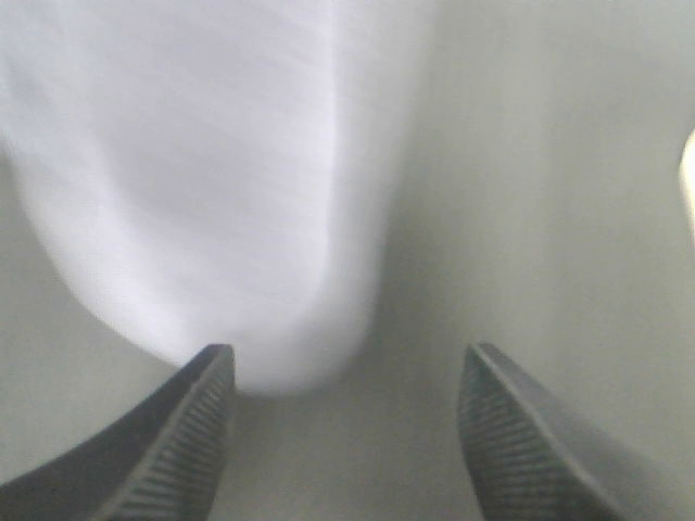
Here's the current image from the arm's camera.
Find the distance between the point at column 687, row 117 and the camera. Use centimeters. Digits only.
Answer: 30.9
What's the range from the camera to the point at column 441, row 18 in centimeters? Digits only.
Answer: 28.7
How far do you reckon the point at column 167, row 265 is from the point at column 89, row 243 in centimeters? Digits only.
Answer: 2.7
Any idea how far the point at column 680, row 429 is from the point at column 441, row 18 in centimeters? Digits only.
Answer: 22.1
